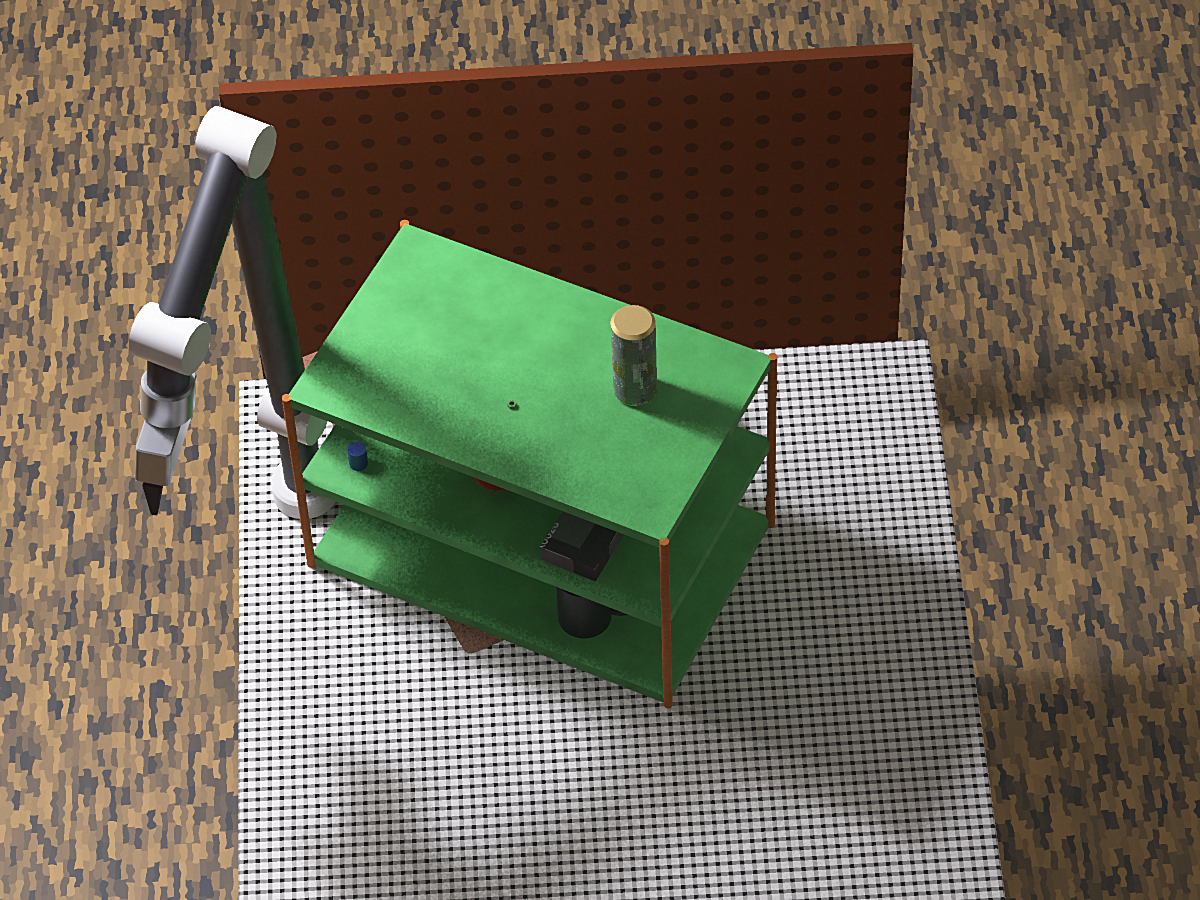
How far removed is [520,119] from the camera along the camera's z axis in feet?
17.24

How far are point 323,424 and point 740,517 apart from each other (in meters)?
0.55

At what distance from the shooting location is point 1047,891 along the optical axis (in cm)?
537.4

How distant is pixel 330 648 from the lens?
190.62 inches

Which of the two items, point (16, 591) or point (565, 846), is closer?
point (565, 846)

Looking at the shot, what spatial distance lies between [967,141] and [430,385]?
181.2cm

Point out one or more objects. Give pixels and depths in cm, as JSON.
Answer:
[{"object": "box", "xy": [579, 546], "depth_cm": 466.6}]

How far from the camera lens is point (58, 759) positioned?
5551 mm

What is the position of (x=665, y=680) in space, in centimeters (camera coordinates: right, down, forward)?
(8.0, 28.3, 472.4)

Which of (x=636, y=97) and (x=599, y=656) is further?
(x=636, y=97)

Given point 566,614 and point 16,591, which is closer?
point 566,614

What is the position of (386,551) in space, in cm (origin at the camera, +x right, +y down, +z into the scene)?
(-27.3, 13.0, 490.8)

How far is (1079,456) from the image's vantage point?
5.83 metres

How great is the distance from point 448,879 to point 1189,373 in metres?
1.80

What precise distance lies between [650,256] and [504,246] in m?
0.21

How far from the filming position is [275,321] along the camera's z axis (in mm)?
4648

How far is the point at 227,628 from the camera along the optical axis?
5.68 metres

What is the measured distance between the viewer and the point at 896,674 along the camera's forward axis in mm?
4795
